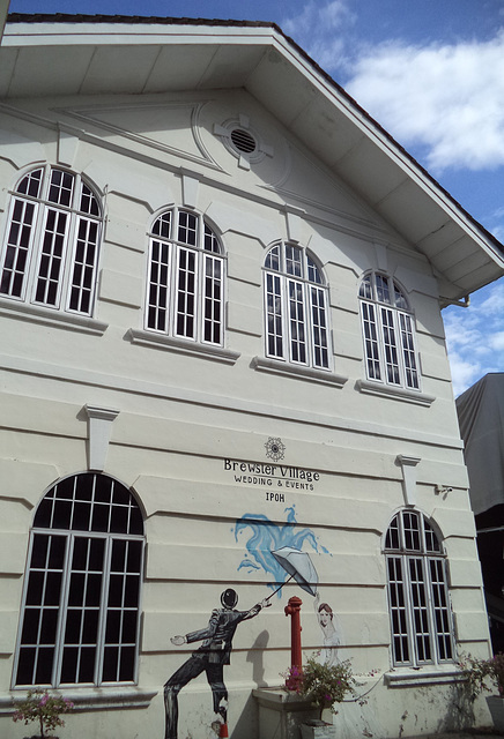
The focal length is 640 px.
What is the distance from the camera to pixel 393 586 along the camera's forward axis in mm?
10742

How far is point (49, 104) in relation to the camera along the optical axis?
408 inches

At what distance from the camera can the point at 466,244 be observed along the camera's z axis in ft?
44.4

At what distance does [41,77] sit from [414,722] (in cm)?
1163

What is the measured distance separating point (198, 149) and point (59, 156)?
2.72 metres

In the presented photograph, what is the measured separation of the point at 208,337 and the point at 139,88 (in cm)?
467

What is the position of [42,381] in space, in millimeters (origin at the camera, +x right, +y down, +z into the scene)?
(-2873, 166, 8758)

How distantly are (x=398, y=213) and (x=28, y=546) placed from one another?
32.5ft

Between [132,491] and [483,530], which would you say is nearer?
[132,491]

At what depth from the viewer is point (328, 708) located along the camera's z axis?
8352mm

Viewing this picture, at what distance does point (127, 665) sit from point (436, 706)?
531 cm

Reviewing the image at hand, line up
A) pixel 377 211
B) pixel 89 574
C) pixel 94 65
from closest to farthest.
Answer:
pixel 89 574
pixel 94 65
pixel 377 211

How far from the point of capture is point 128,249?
10.2 metres

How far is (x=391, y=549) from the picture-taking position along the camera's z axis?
10945 mm

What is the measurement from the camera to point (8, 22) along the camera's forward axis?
8.97 metres

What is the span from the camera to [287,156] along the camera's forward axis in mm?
12984

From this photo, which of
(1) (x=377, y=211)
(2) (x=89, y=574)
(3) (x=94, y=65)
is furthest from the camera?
(1) (x=377, y=211)

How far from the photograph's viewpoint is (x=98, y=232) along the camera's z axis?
10180 mm

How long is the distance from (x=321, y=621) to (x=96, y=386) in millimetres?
4914

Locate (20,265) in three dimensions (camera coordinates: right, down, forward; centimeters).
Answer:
(-337, -152, 930)

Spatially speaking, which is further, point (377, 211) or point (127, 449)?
point (377, 211)

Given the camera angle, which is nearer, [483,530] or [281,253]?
[281,253]

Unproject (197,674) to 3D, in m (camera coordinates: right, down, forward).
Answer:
(-0.73, 4.06, 8.49)
